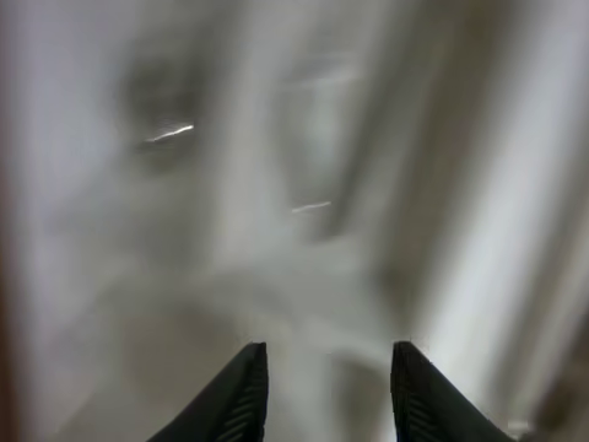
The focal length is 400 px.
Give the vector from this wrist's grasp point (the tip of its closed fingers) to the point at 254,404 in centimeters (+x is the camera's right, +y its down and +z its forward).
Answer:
(-1.6, 0.4, -1.2)

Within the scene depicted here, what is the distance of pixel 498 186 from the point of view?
0.17 metres

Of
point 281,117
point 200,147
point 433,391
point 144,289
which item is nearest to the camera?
point 433,391

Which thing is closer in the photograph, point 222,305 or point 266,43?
point 266,43

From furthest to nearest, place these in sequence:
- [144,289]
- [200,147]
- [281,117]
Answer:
1. [144,289]
2. [200,147]
3. [281,117]

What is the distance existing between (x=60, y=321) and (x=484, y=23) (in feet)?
0.91

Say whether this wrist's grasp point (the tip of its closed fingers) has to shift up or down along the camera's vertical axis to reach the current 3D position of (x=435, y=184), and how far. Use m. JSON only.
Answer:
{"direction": "up", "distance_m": 0.051}

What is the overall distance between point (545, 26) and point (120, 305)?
278 millimetres

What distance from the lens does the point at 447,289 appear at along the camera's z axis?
0.19 metres

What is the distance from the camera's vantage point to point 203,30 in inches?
8.08

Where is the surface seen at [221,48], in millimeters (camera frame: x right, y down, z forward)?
(-36, -86, 202)

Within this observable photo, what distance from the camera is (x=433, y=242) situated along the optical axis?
0.18 metres

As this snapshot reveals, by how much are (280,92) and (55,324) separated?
19.9cm

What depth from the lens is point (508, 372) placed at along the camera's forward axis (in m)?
0.19

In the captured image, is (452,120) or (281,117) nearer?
(452,120)

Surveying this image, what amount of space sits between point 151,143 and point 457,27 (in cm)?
17.3

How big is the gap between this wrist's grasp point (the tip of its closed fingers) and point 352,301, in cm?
11.5

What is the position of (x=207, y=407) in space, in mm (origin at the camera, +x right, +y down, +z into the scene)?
(-14, 30, 66)

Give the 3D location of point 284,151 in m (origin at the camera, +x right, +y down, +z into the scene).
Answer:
(-0.005, -0.034, 0.199)

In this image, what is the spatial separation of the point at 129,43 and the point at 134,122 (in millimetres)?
42

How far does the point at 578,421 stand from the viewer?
0.589 feet

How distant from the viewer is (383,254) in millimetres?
199

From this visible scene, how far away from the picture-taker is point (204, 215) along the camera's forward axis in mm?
233

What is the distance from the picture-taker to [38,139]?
214mm

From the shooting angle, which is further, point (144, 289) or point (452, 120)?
point (144, 289)

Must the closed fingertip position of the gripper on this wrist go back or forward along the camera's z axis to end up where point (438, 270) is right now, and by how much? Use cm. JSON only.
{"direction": "forward", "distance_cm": 9.3}

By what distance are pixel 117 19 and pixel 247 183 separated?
0.373ft
